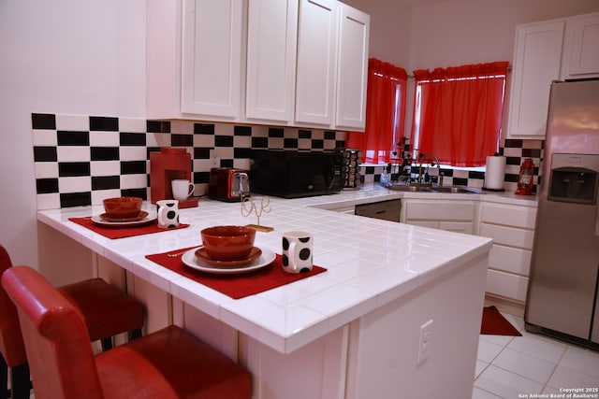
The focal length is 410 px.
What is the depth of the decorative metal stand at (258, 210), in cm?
212.8
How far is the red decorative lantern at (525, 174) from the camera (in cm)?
332.2
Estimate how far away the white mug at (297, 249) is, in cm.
110.1
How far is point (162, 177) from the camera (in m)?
2.150
